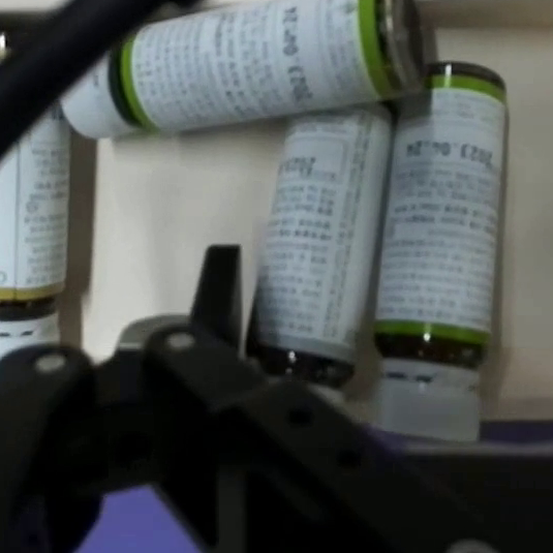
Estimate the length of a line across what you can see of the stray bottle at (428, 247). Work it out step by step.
Actual size ≈ 2.5 cm
Edges: (383, 244), (496, 254)
Apparent size = √((496 - 383)² + (254 - 244)²) = 113 px
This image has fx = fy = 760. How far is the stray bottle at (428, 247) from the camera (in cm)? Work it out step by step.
Depth = focal length · actual size / apparent size = 760 · 2.5 / 113 = 16.8 cm
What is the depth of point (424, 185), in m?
0.164
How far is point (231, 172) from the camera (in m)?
0.189
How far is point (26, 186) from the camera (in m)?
0.167
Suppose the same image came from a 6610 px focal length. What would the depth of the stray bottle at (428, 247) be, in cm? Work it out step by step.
Depth = focal length · actual size / apparent size = 6610 · 2.5 / 113 = 146.2 cm
